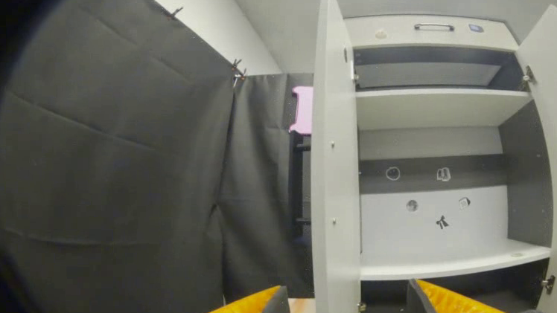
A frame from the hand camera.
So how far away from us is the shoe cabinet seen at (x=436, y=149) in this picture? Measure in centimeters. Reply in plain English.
The camera sees the shoe cabinet seen at (x=436, y=149) at a depth of 66.6 cm.
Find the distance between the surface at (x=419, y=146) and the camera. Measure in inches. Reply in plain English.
The z-distance from the camera to the surface at (x=419, y=146) is 27.3 in.
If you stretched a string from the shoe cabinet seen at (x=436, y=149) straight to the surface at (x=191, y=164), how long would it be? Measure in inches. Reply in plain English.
The distance of the shoe cabinet seen at (x=436, y=149) from the surface at (x=191, y=164) is about 39.9 in.
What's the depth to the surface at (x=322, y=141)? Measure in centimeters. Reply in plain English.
In this image, the depth of the surface at (x=322, y=141) is roughly 23.7 cm.
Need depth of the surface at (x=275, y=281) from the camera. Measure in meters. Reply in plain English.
The surface at (x=275, y=281) is at a depth of 1.019 m.
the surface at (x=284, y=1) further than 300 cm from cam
No.
